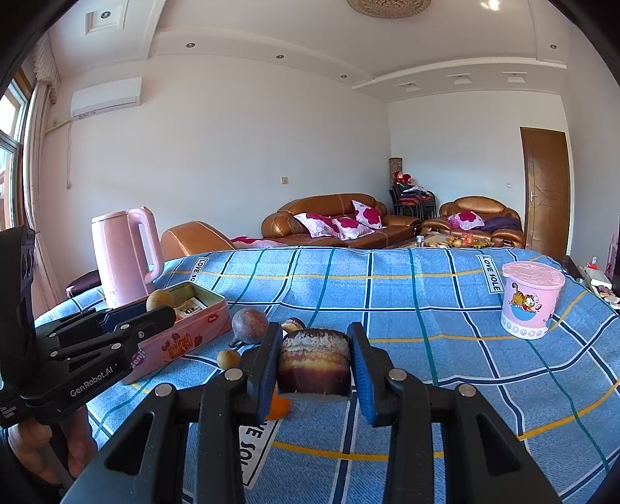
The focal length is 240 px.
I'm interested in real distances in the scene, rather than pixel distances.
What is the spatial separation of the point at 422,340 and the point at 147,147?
2.613 metres

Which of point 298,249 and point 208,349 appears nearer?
point 208,349

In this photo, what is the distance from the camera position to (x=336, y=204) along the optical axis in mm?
3019

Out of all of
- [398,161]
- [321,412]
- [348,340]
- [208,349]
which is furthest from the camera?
[398,161]

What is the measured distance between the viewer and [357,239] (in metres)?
2.476

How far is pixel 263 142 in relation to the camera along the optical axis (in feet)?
8.239

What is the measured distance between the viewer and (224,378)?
70 mm

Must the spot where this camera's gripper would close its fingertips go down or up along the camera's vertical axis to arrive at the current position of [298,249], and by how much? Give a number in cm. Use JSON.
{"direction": "up", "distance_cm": 7.3}

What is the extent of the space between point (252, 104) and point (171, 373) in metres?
2.973

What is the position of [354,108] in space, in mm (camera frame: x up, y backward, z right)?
(2670, -3322, 698)

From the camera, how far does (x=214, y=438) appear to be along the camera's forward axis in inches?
1.78

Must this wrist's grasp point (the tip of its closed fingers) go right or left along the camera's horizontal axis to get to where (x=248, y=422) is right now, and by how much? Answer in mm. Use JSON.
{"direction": "left", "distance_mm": 21}

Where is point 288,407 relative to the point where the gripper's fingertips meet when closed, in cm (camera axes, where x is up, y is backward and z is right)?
(-8.2, -4.6, -2.2)

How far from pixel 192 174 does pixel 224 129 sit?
634 mm

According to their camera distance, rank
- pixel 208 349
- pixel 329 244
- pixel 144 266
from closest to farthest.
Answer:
1. pixel 208 349
2. pixel 144 266
3. pixel 329 244

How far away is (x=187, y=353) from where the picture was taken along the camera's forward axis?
273mm

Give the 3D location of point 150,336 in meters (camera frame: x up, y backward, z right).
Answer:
(-0.050, -0.137, -0.117)

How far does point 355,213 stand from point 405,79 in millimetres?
2472

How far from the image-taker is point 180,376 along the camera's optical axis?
0.737ft

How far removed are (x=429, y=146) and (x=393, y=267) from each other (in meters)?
4.229

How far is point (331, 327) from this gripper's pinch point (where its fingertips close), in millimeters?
197

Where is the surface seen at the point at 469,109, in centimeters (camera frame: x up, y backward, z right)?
(265.5, -269.8, 265.2)

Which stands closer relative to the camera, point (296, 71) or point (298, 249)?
point (298, 249)

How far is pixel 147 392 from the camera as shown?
0.193 m

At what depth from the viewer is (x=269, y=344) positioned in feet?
0.302

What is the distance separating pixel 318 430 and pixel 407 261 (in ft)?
1.092

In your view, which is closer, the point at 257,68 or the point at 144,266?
the point at 144,266
